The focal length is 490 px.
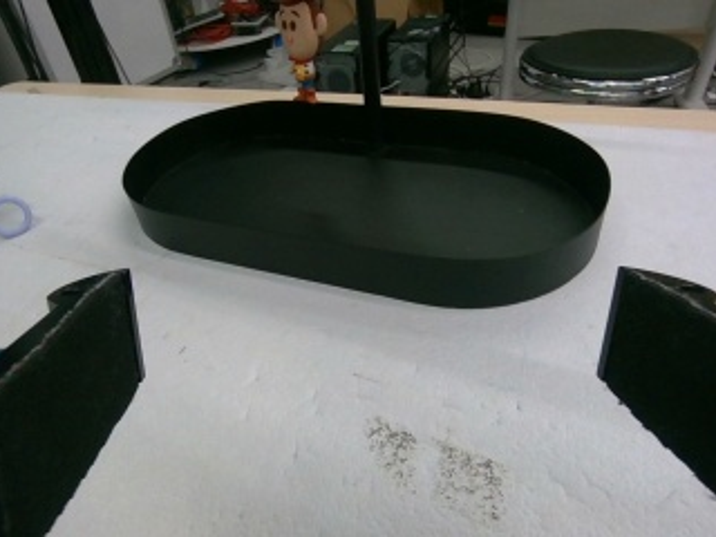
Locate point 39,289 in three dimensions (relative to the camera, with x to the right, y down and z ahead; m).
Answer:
(-0.186, 0.012, 0.268)

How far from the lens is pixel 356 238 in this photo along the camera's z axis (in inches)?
11.11

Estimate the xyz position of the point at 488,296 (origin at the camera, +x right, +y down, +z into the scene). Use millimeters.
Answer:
(59, 13, 228)

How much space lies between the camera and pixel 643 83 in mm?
907

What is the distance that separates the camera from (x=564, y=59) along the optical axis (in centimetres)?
98.4

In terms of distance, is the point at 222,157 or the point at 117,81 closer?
the point at 222,157

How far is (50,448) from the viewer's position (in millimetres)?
61

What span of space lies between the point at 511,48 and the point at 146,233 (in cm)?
163.3

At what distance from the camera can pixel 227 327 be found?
9.23 inches

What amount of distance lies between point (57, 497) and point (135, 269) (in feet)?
0.768

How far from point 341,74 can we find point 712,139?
132.2cm

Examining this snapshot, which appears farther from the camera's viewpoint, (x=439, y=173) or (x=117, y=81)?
(x=117, y=81)

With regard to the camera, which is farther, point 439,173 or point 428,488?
point 439,173

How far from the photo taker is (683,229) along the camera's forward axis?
268 millimetres

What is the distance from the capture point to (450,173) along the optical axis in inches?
12.89

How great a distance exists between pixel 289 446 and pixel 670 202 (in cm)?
24.9

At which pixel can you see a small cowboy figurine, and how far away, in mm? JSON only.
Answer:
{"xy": [298, 34], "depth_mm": 272}

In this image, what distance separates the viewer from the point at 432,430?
187 millimetres
